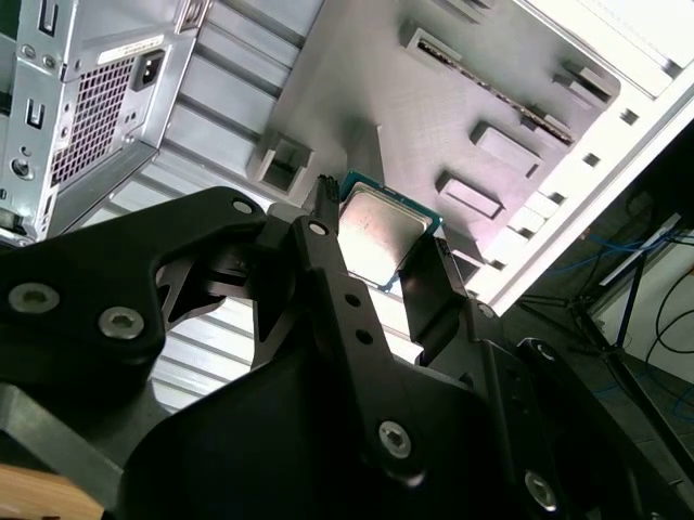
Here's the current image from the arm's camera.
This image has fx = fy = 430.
| depth diff the cpu at (385, 238) - pixel (111, 315) | 85 mm |
| pixel (671, 406)/pixel (541, 351) farther from lens | Pixel (671, 406) |
| measured depth of pixel (565, 21) | 291 mm |
